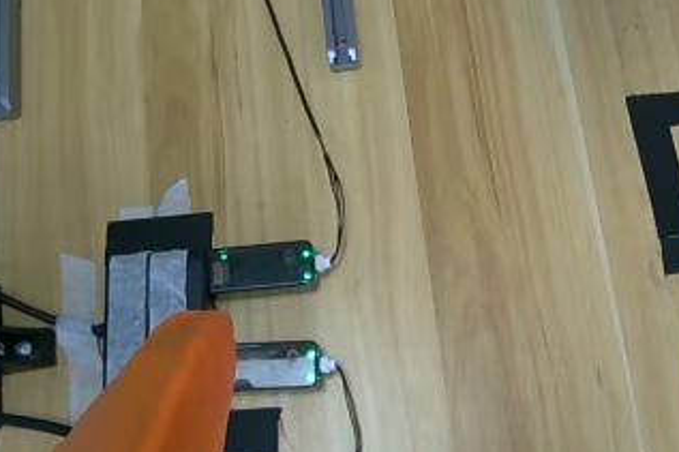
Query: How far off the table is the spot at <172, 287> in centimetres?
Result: about 1.7 cm
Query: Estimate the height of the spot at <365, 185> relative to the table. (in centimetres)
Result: about 0.0 cm
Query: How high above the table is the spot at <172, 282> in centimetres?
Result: about 1.7 cm
